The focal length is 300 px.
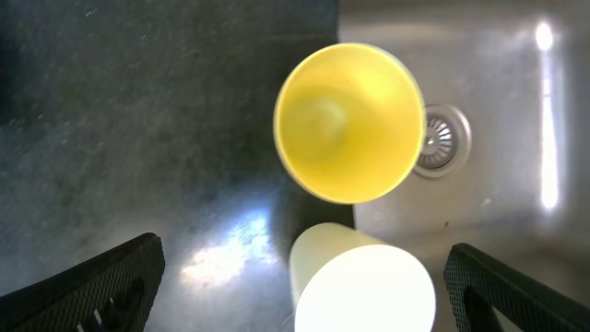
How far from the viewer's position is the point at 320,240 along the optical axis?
0.183m

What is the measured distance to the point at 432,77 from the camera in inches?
9.75

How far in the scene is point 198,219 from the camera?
0.711ft

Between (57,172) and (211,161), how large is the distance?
0.327ft

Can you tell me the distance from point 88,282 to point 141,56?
0.177m

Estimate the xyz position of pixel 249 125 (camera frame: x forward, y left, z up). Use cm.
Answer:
(22.0, 3.0, 3.0)

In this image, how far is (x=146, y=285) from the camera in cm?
8.8

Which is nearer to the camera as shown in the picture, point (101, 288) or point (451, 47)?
point (101, 288)

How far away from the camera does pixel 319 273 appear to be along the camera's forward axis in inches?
5.35

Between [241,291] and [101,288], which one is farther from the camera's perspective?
[241,291]

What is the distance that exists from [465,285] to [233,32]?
0.204 metres

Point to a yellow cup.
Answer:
(349,122)

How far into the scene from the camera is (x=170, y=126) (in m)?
0.209

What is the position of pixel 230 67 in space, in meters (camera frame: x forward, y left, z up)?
(0.214, 0.043, 0.071)

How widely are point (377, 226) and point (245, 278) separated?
0.115 meters

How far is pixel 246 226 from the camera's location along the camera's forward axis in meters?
0.224

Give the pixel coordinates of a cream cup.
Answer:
[364,290]

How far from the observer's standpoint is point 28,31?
18.7 centimetres

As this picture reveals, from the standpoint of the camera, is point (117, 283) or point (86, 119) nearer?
point (117, 283)
